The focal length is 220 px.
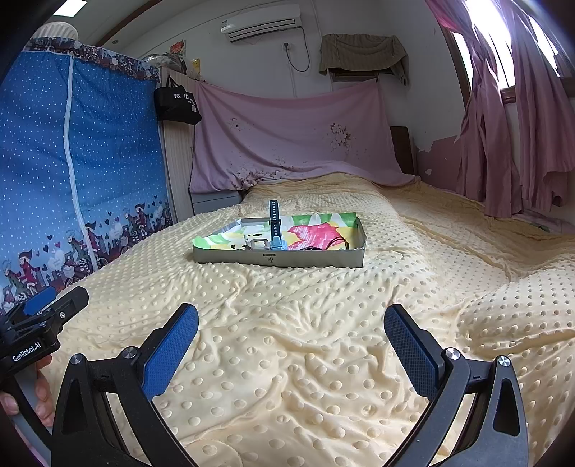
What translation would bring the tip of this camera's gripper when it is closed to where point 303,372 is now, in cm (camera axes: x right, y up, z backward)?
(1.2, -8.2, -4.7)

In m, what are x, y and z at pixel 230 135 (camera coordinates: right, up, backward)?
(-0.492, 0.900, -1.664)

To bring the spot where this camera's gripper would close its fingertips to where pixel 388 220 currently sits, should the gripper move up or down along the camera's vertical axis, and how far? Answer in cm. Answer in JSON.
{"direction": "up", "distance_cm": 10.0}

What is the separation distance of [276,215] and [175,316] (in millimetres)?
351

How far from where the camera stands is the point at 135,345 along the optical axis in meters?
0.209

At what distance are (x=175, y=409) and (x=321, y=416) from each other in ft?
0.401

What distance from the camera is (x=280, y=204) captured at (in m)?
0.939

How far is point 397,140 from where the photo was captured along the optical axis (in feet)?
5.226

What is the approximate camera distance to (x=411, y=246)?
1.348ft

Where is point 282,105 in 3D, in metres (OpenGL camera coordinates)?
(-0.055, 1.194, -1.670)

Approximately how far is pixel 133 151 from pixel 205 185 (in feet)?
2.181

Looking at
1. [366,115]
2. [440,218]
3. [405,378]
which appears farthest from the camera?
[366,115]

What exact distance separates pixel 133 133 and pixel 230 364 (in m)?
1.326

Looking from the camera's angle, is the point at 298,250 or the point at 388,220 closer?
the point at 298,250

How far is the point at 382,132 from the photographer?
1.589 meters

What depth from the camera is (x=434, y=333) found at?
0.645 feet

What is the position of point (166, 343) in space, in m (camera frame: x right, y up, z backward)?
(-0.052, -0.043, -0.076)

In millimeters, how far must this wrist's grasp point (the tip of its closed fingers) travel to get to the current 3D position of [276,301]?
165

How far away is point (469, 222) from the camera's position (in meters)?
0.637

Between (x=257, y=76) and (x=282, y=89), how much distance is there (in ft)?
0.949

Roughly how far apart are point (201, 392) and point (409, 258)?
37.5 cm

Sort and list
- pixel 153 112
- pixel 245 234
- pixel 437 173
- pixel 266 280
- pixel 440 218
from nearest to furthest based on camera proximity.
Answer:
pixel 266 280, pixel 245 234, pixel 440 218, pixel 153 112, pixel 437 173

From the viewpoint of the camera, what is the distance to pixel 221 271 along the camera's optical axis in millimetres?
379

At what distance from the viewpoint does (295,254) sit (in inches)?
14.62

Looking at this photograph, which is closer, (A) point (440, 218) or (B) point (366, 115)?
(A) point (440, 218)

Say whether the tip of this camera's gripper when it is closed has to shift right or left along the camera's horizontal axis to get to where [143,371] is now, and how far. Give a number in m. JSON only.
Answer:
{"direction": "left", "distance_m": 0.053}

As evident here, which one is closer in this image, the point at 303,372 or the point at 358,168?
the point at 303,372
